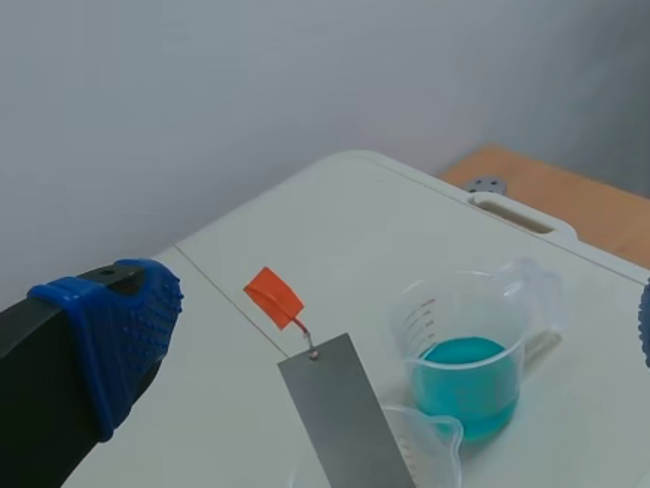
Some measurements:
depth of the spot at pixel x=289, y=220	26.7 inches
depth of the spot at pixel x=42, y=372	3.2 inches
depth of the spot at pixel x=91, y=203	30.0 inches
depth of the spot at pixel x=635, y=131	58.1 inches
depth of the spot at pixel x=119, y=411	3.9 inches
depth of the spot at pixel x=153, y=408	19.6 inches
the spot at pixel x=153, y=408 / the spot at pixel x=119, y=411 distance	16.8 inches
